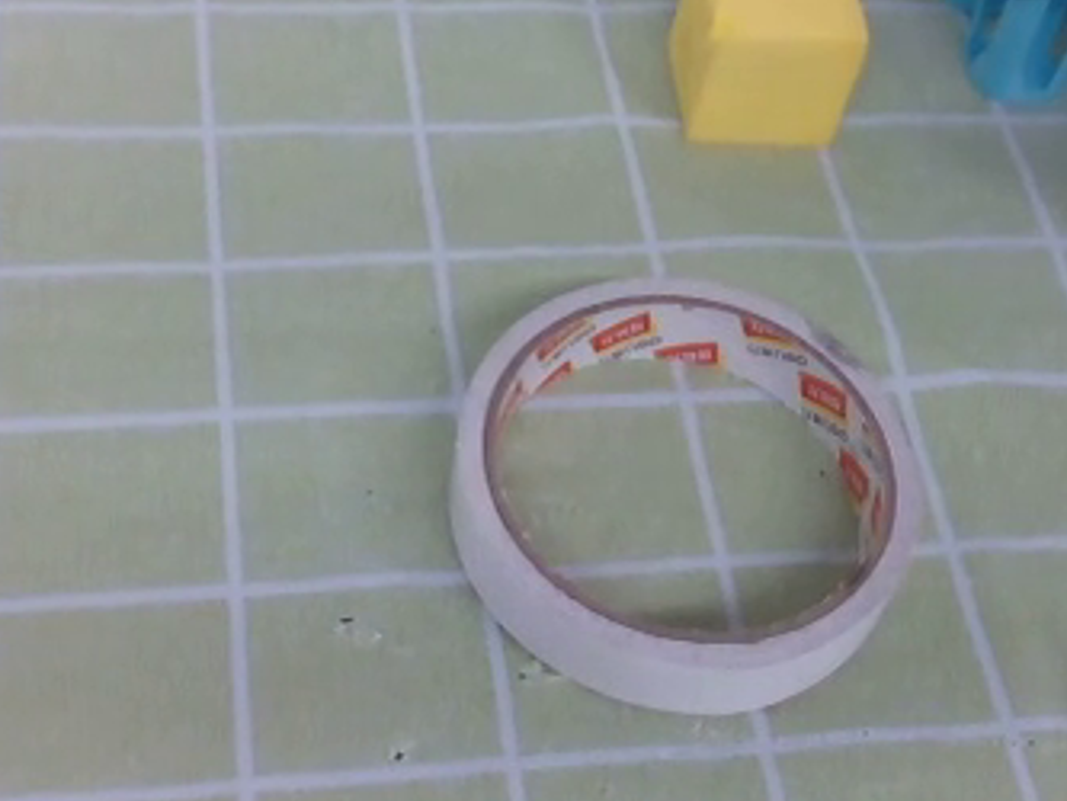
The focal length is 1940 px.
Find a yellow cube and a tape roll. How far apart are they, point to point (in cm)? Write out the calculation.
Yellow cube: at (767, 33), depth ≈ 45.1 cm
Tape roll: at (645, 664), depth ≈ 36.9 cm
Gap in the image plane ≈ 13.8 cm
Depth gap = 45.1 - 36.9 = 8.2 cm
Total distance = √(gap in the image plane² + depth gap²) = √(13.8² + 8.2²) = 16.1 cm
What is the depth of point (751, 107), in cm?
46.8
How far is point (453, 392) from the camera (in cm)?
41.9
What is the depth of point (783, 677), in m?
0.37
